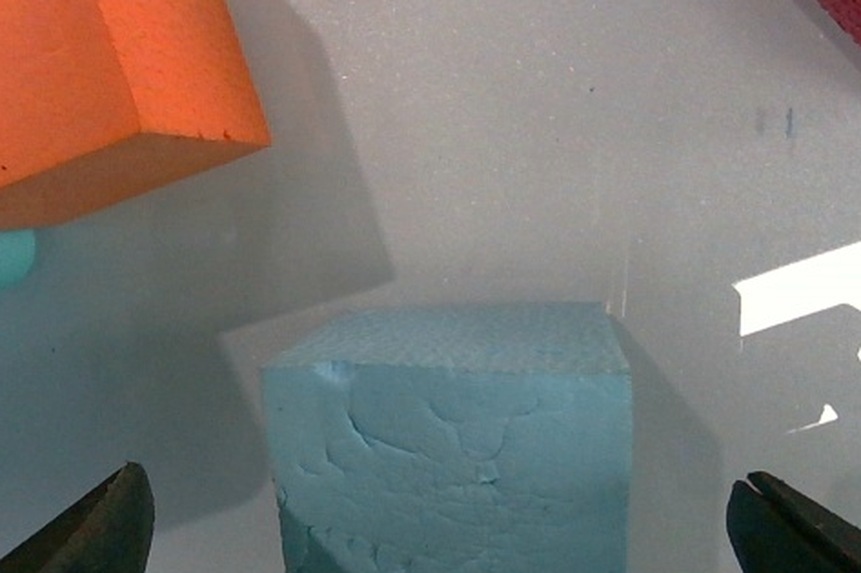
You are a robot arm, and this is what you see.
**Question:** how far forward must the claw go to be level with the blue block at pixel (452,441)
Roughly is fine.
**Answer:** roughly 0.01 meters

